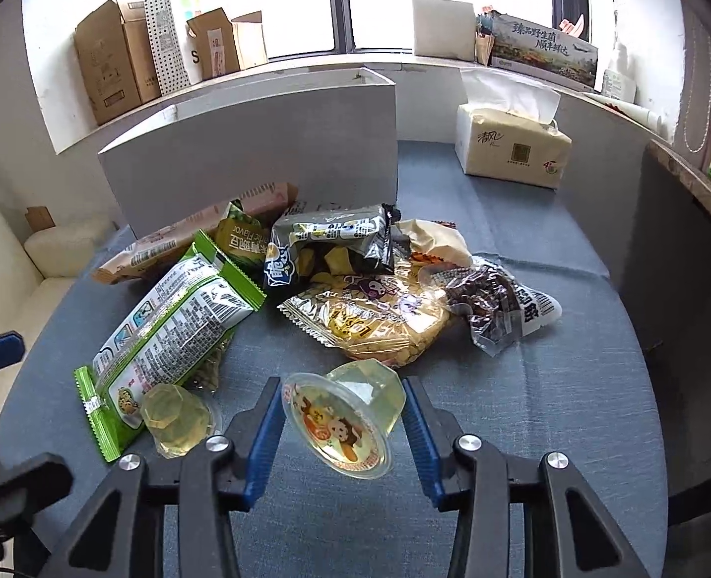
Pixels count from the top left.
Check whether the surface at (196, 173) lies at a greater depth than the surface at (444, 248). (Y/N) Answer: Y
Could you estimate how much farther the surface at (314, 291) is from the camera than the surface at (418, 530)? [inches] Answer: about 3 in
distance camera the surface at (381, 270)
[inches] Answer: about 7 in
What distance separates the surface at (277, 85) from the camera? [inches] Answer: about 14 in
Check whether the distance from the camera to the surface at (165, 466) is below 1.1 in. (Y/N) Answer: N
